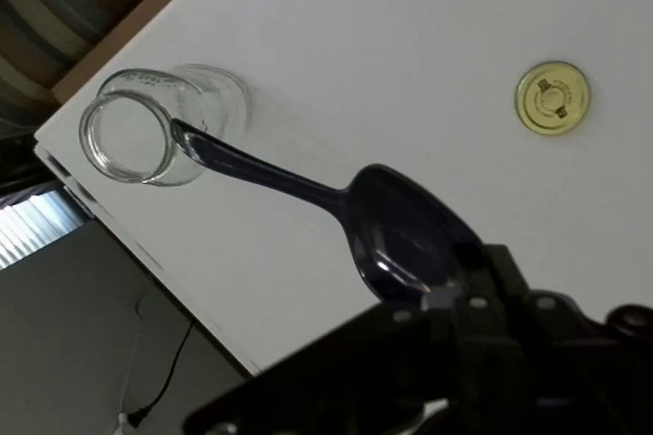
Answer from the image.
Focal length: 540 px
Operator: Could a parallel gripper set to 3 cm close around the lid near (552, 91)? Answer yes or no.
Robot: no
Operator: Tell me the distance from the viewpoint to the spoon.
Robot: About 17.6 cm.
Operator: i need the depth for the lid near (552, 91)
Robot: The lid near (552, 91) sits about 49.5 cm away.
